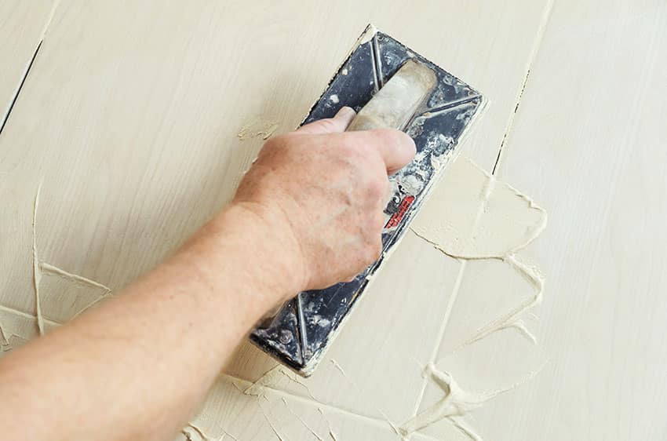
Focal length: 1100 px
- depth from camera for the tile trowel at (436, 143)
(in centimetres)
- 80.5cm.
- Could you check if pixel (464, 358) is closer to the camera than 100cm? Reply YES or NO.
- YES.
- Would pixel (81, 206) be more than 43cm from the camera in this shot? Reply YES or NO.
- YES.
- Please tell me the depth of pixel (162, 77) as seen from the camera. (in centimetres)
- 86.8cm.
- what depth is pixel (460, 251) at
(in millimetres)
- 834mm.
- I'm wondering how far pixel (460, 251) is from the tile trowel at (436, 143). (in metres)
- 0.088m.
